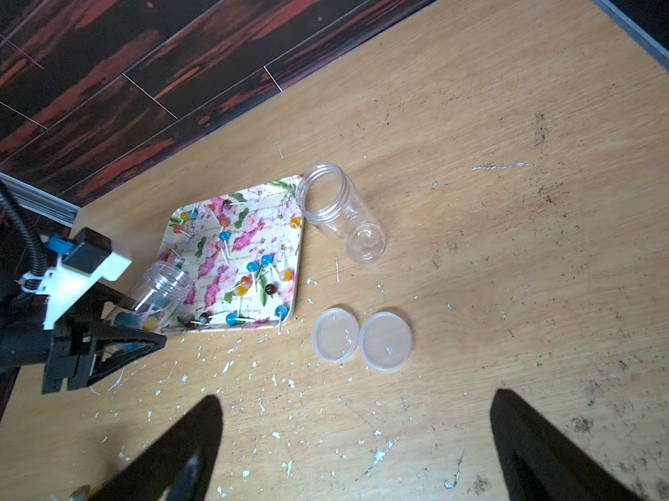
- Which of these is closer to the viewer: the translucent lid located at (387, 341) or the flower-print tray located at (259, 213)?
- The translucent lid.
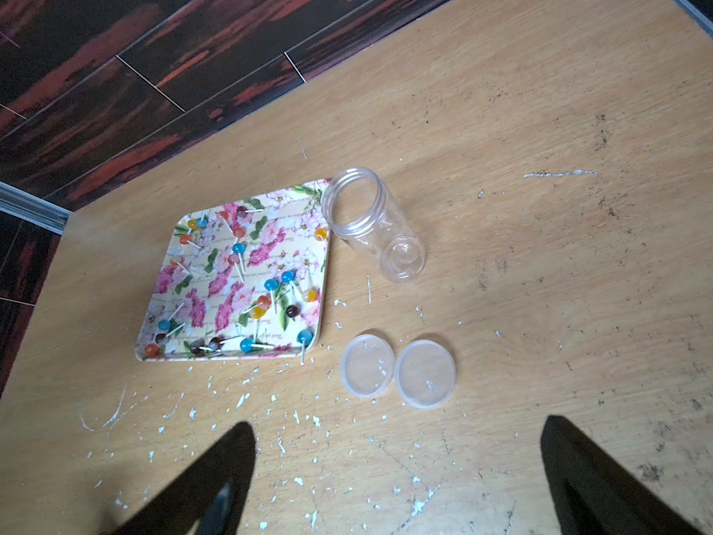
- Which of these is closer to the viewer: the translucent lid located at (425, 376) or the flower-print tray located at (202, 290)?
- The translucent lid.
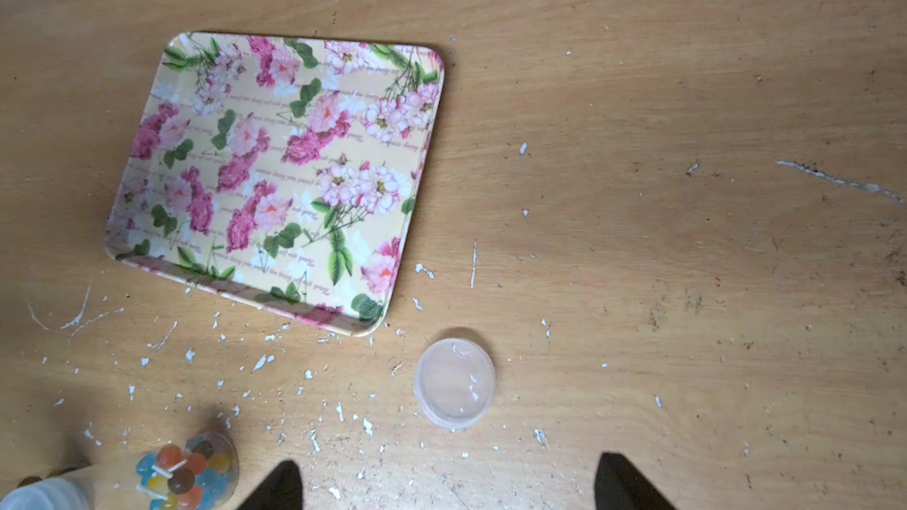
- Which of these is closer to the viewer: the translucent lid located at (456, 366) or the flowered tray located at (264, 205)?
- The translucent lid.
